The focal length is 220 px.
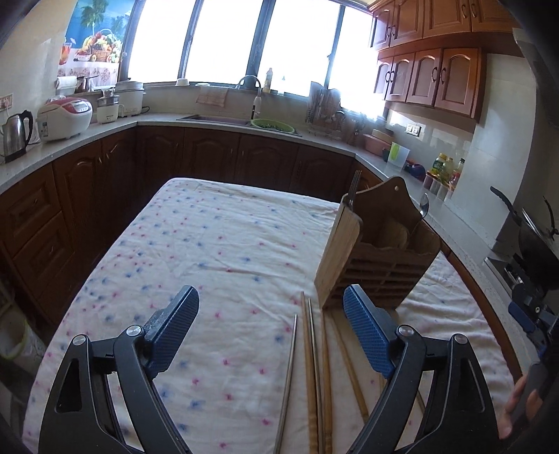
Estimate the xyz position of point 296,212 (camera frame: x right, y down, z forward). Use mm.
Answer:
(61, -40, 488)

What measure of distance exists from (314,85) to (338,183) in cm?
80.6

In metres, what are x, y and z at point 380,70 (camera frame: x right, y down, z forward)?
(0.934, -1.329, 1.258)

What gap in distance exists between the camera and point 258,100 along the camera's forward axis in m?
1.385

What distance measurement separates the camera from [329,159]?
1.235 metres

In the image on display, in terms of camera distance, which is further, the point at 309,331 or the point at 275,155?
the point at 275,155

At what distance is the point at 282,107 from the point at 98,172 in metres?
1.376

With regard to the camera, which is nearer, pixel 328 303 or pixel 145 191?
pixel 328 303

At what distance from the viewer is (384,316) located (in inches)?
3.13

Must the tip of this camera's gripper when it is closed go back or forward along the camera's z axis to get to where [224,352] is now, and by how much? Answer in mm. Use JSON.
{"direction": "forward", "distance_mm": 68}

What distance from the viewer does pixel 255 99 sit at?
138.2 cm

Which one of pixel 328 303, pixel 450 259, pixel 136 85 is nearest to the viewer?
pixel 328 303

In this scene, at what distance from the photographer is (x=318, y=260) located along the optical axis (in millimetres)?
362

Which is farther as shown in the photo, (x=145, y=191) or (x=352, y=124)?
(x=352, y=124)

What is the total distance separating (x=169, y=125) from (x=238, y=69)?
93.7 centimetres

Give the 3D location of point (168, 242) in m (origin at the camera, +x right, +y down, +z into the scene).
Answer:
(-0.164, 0.020, 0.323)

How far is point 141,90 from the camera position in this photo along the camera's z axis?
121.9cm

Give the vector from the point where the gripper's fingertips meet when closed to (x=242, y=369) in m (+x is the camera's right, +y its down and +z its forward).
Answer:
(-0.027, 0.108, 0.055)

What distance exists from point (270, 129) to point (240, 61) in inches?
37.13

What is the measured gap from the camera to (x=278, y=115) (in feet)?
5.058

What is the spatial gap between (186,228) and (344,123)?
1.547 metres

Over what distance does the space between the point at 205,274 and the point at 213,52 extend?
2019mm

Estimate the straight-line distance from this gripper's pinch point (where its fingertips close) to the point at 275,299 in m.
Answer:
0.155

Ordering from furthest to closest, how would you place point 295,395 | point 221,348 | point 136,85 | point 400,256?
point 136,85 > point 400,256 > point 221,348 > point 295,395

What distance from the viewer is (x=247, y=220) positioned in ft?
1.379

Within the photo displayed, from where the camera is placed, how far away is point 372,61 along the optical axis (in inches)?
54.42

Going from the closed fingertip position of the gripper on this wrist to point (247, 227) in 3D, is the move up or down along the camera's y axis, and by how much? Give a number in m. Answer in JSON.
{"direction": "up", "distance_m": 0.038}
